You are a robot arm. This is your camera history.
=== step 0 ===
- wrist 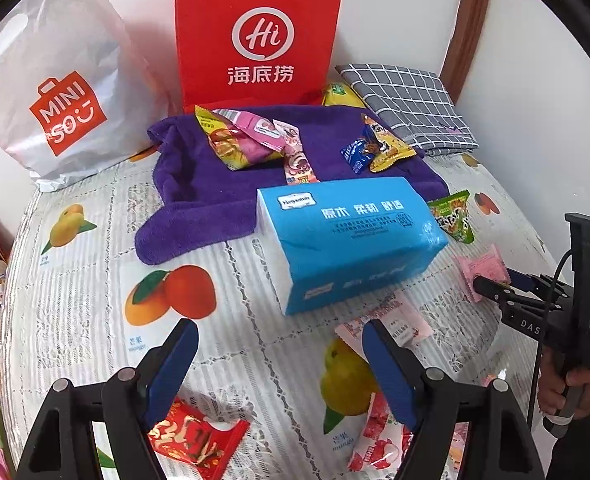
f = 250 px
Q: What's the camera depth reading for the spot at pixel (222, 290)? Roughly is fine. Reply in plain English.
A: The depth of the spot at pixel (222, 290) is 20 centimetres.
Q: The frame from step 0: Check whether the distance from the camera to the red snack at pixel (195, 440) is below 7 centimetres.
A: No.
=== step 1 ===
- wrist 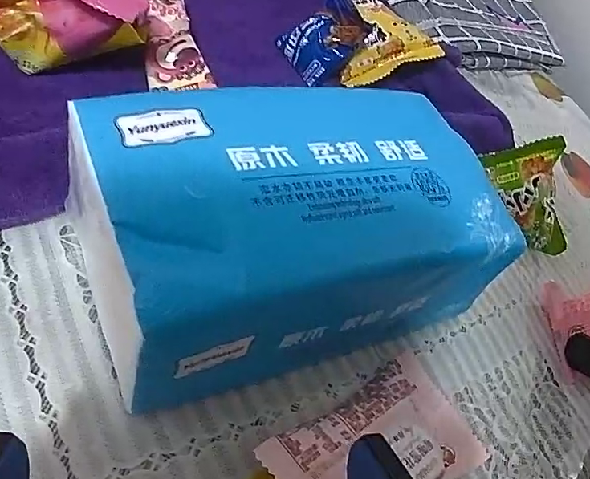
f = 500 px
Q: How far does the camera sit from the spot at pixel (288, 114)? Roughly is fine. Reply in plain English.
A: From the viewpoint of this photo, the spot at pixel (288, 114) is 16 centimetres away.
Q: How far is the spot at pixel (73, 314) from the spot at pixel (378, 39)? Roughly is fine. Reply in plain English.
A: The direct distance between the spot at pixel (73, 314) and the spot at pixel (378, 39) works out to 24 centimetres.
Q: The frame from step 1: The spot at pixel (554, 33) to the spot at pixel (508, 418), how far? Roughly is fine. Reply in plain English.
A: The spot at pixel (508, 418) lies at a distance from the spot at pixel (554, 33) of about 64 centimetres.
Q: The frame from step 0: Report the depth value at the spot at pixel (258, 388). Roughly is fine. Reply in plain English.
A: Looking through the camera, the spot at pixel (258, 388) is about 16 centimetres away.
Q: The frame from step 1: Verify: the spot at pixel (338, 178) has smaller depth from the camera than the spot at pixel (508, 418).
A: Yes.
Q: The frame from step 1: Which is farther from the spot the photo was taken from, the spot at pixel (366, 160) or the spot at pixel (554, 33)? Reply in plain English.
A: Seen from the camera, of the spot at pixel (366, 160) and the spot at pixel (554, 33) the further one is the spot at pixel (554, 33).
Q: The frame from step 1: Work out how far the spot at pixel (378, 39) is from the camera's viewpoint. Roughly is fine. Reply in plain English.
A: Along the camera's viewing axis, the spot at pixel (378, 39) is 29 centimetres out.
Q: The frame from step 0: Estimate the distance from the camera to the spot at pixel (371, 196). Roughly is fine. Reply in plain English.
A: The distance between the lens and the spot at pixel (371, 196) is 21 centimetres.
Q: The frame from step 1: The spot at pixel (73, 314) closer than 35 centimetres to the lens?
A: Yes.
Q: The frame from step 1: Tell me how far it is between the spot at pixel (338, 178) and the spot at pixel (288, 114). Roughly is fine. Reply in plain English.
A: The segment joining the spot at pixel (338, 178) and the spot at pixel (288, 114) has a length of 3 centimetres.
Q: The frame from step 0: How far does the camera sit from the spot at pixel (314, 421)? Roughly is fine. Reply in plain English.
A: The spot at pixel (314, 421) appears at a camera distance of 15 centimetres.
